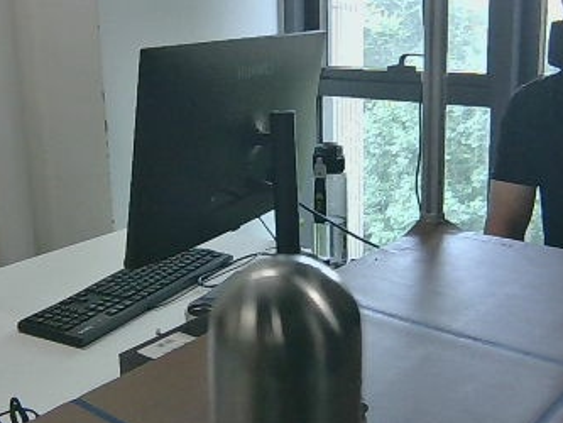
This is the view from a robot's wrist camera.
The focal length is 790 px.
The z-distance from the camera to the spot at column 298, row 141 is 1.31 m.
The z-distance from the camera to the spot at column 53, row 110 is 2.52 m.
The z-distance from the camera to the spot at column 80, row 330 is 1.21 m.
